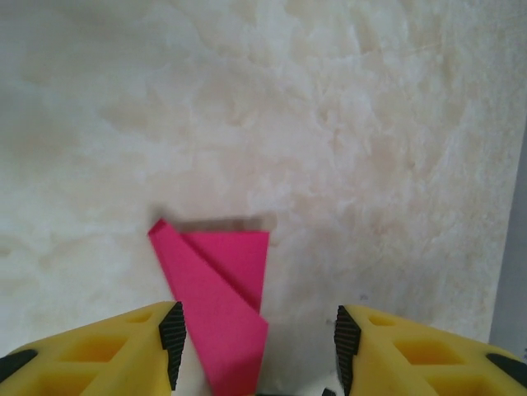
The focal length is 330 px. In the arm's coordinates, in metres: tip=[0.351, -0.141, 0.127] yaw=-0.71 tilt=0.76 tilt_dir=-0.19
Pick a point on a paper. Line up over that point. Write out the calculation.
Paper: pixel (211, 275)
Going straight down, the gripper lands at: (132, 244)
Gap right in the picture ≈ 0.041 m
Gap up in the picture ≈ -0.024 m
Picture right, in the arm's axes = (cos(yaw), sin(yaw)) = (cos(-0.71), sin(-0.71)) = (0.758, -0.652)
Picture up, in the arm's axes = (-sin(yaw), cos(yaw)) = (0.652, 0.758)
Move = gap right * picture right + gap up * picture up = 0.041 * (0.758, -0.652) + (-0.024) * (0.652, 0.758) = (0.015, -0.045) m
Goal = tip + move = (0.351, -0.141) + (0.015, -0.045) = (0.366, -0.186) m
Length of the move = sqrt(0.015^2 + (-0.045)^2) = 0.047 m
Lined up before the move (within 0.02 m)? 0.047 >= 0.02, so no
